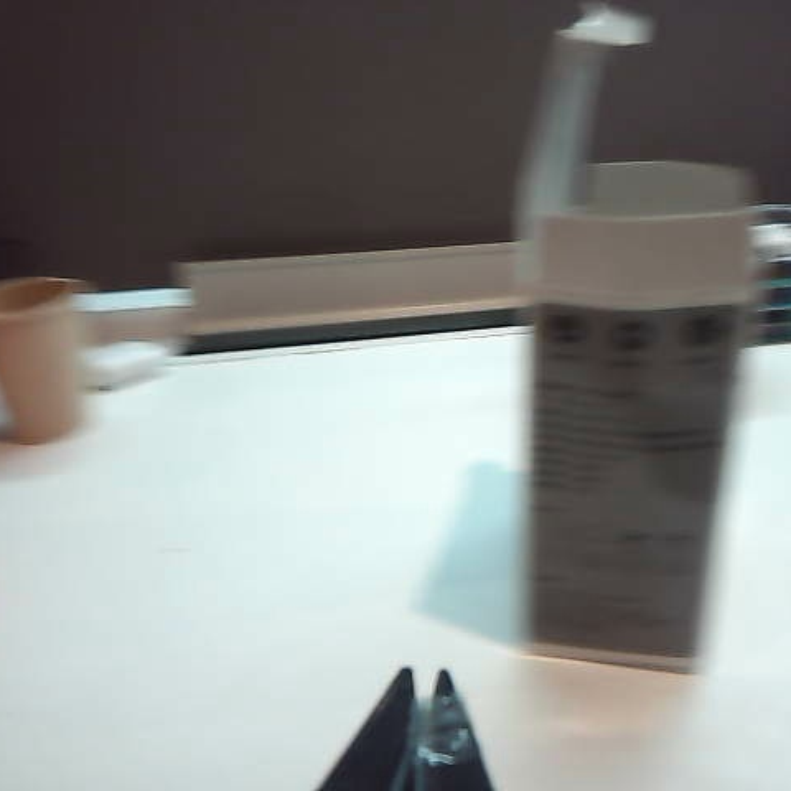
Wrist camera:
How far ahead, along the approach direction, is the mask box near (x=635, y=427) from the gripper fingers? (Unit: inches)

Around 6.4 in to go.

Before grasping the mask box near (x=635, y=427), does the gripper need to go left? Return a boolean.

false

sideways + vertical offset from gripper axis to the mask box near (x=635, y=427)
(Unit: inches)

It's 2.3 in to the right and 2.3 in down in the gripper's frame.

